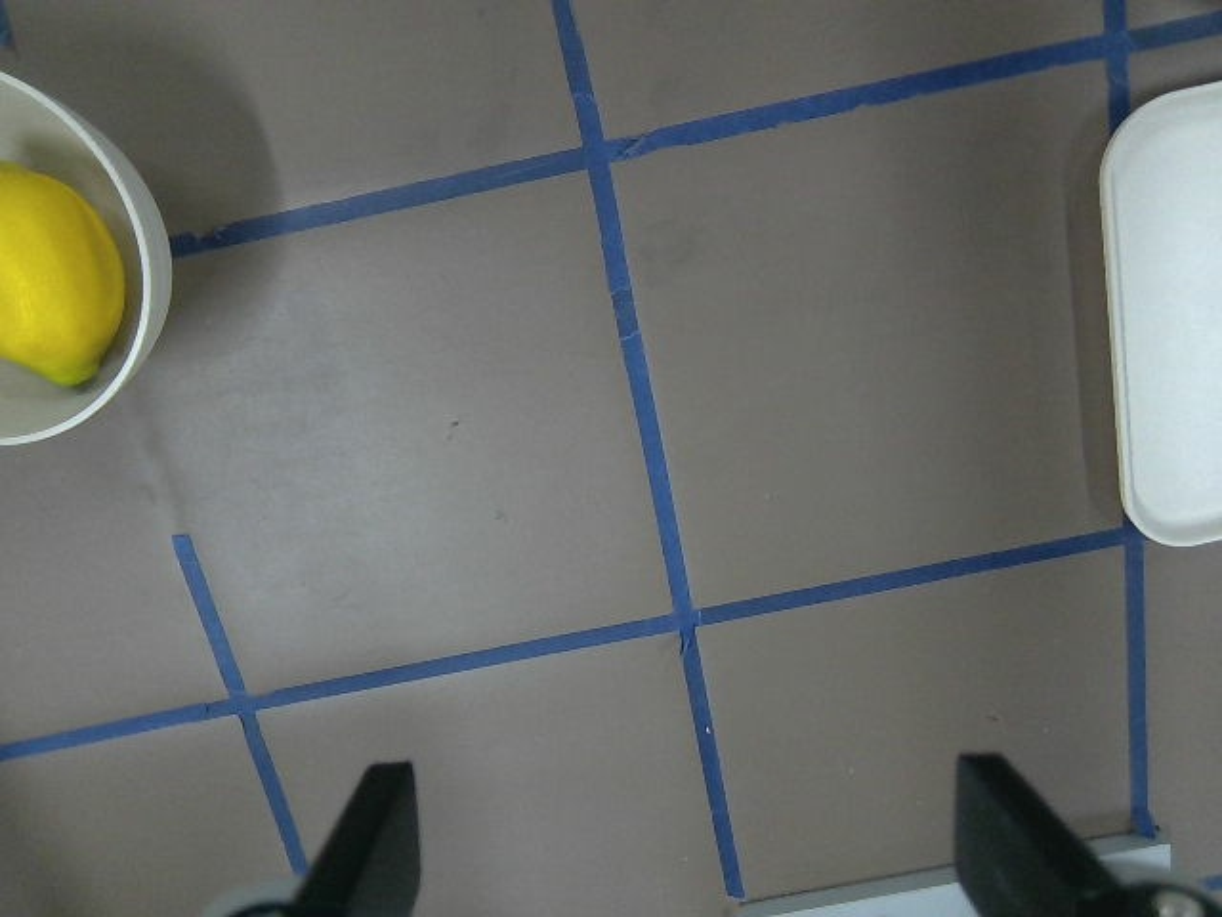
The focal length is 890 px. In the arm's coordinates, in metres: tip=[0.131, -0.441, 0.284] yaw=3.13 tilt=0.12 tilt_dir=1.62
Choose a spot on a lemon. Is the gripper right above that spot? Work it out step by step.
Lemon: at (62, 268)
Spot straight below the gripper: (634, 441)
Error right in the picture ≈ -0.238 m
Error up in the picture ≈ 0.092 m
Picture right, in the arm's axes = (cos(yaw), sin(yaw)) = (cos(3.13), sin(3.13)) = (-1.000, 0.012)
Picture up, in the arm's axes = (-sin(yaw), cos(yaw)) = (-0.012, -1.000)
Move = error right × picture right + error up × picture up = -0.238 × (-1.000, 0.012) + 0.092 × (-0.012, -1.000) = (0.237, -0.095) m
Target = tip + move = (0.131, -0.441) + (0.237, -0.095) = (0.368, -0.536) m
Length of the move = √(0.237² + (-0.095)²) = 0.255 m
Lined up (within 0.02 m)? 0.255 ≥ 0.02, so no
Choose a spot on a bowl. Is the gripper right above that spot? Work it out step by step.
Bowl: at (48, 138)
Spot straight below the gripper: (634, 441)
Error right in the picture ≈ -0.264 m
Error up in the picture ≈ 0.150 m
Picture right, in the arm's axes = (cos(yaw), sin(yaw)) = (cos(3.13), sin(3.13)) = (-1.000, 0.012)
Picture up, in the arm's axes = (-sin(yaw), cos(yaw)) = (-0.012, -1.000)
Move = error right × picture right + error up × picture up = -0.264 × (-1.000, 0.012) + 0.150 × (-0.012, -1.000) = (0.262, -0.153) m
Target = tip + move = (0.131, -0.441) + (0.262, -0.153) = (0.393, -0.594) m
Length of the move = √(0.262² + (-0.153)²) = 0.303 m
Lined up (within 0.02 m)? 0.303 ≥ 0.02, so no
